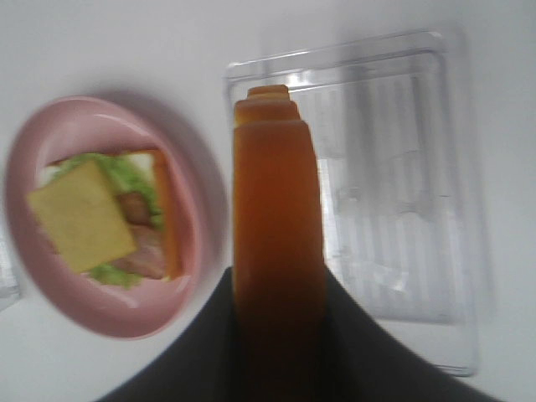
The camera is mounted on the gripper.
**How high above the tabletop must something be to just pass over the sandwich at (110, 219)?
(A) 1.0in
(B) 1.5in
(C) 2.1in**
B

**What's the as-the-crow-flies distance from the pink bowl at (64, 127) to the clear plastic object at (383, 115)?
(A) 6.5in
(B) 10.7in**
B

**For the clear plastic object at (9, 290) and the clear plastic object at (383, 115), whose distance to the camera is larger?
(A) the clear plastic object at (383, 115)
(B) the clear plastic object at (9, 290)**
B

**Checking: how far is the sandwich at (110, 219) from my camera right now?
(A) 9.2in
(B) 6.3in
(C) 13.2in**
C

